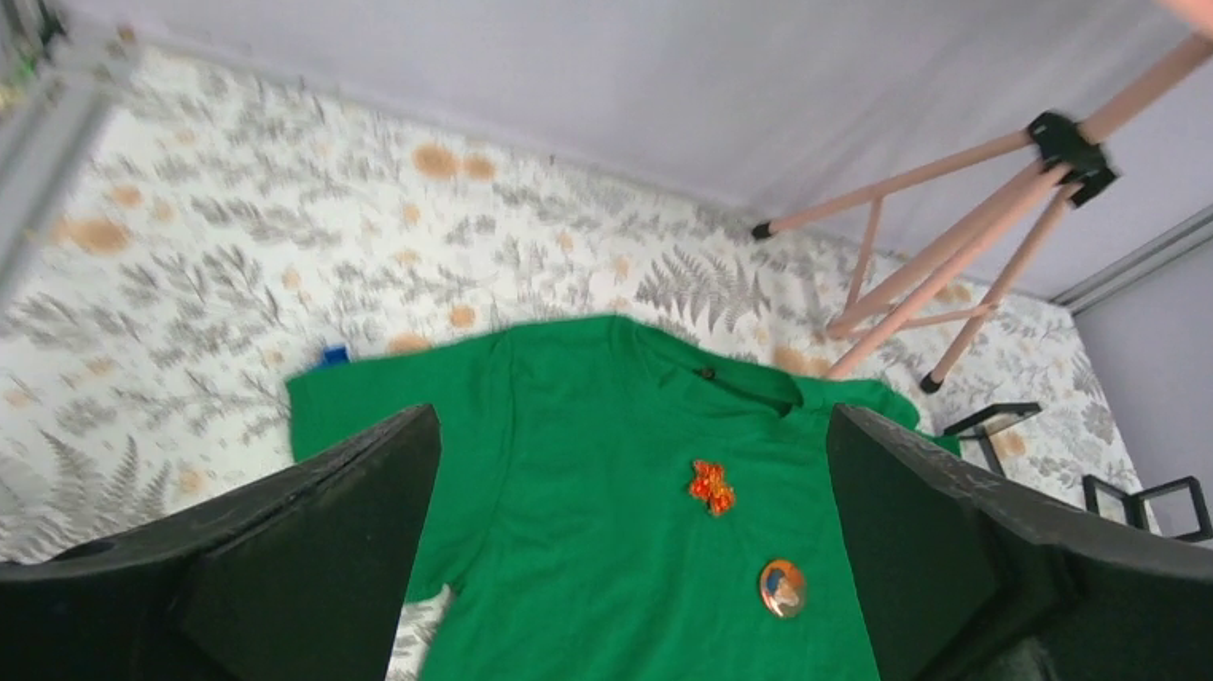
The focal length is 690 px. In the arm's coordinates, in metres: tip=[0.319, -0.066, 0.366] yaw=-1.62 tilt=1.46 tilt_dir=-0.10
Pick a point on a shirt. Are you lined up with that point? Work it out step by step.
Shirt: at (605, 614)
Spot straight below the gripper: (407, 648)
Offset right in the image: about 0.130 m
Offset up in the image: about 0.030 m
Image right, in the arm's axes = (cos(yaw), sin(yaw)) = (cos(-1.62), sin(-1.62)) = (-0.049, -0.999)
Image up, in the arm's axes = (-sin(yaw), cos(yaw)) = (0.999, -0.049)
Move = offset right * image right + offset up * image up = 0.130 * (-0.049, -0.999) + 0.030 * (0.999, -0.049) = (0.024, -0.131) m
Target = tip + move = (0.319, -0.066) + (0.024, -0.131) = (0.343, -0.197) m
Distance to move = sqrt(0.024^2 + (-0.131)^2) = 0.133 m
Lined up (within 0.02 m)? 0.133 >= 0.02, so no
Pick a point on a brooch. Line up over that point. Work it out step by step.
Brooch: at (709, 487)
Spot straight below the gripper: (407, 648)
Offset right in the image: about 0.215 m
Offset up in the image: about 0.137 m
Image right, in the arm's axes = (cos(yaw), sin(yaw)) = (cos(-1.62), sin(-1.62)) = (-0.049, -0.999)
Image up, in the arm's axes = (-sin(yaw), cos(yaw)) = (0.999, -0.049)
Move = offset right * image right + offset up * image up = 0.215 * (-0.049, -0.999) + 0.137 * (0.999, -0.049) = (0.126, -0.221) m
Target = tip + move = (0.319, -0.066) + (0.126, -0.221) = (0.445, -0.287) m
Distance to move = sqrt(0.126^2 + (-0.221)^2) = 0.254 m
Lined up before moving (within 0.02 m)? 0.254 >= 0.02, so no
